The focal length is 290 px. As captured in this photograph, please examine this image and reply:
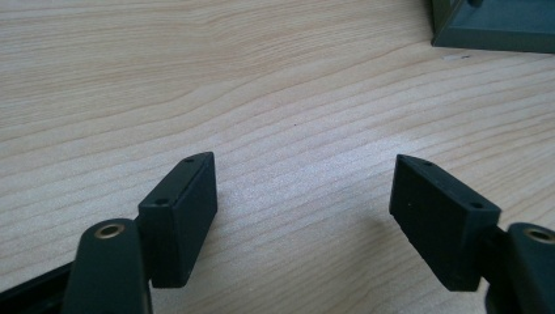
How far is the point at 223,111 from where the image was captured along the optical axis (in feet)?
0.442

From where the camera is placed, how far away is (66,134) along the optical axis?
12.2 centimetres

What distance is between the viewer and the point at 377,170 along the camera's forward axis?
0.126 m

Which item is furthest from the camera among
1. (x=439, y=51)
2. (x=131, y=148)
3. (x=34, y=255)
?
(x=439, y=51)

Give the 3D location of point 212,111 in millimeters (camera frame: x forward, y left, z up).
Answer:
(134, 31, 21)

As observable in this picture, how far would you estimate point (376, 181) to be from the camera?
0.123 m

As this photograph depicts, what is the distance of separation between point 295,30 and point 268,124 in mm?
71

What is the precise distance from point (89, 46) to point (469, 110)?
20.3cm

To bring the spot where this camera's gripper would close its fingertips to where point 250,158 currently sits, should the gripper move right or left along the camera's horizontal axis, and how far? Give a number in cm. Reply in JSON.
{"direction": "left", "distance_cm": 2.1}

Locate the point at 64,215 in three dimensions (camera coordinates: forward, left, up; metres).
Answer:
(0.105, 0.080, -0.022)

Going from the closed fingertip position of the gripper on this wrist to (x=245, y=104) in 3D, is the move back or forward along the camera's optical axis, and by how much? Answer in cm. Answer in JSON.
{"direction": "forward", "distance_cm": 2.5}

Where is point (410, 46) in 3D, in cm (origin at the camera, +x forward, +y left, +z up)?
(16.9, -8.0, 6.7)

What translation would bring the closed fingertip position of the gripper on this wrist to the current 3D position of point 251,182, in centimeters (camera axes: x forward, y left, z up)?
(0.5, 2.0, -0.3)

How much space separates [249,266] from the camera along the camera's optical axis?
0.336 ft

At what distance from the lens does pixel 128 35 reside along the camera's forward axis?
0.508ft

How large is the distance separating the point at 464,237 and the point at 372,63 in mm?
121

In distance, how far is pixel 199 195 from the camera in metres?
0.078

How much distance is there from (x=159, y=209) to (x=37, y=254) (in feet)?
0.232

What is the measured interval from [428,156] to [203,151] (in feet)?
0.336

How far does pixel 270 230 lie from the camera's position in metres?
0.109

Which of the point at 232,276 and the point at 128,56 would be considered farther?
the point at 128,56

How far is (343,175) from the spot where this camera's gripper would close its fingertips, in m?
0.022

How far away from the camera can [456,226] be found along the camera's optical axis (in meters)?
0.063

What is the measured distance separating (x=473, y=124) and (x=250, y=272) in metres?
0.130

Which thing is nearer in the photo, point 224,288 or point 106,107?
point 224,288

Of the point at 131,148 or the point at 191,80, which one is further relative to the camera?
the point at 191,80

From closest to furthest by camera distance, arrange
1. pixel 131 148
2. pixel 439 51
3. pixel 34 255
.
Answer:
pixel 34 255
pixel 131 148
pixel 439 51
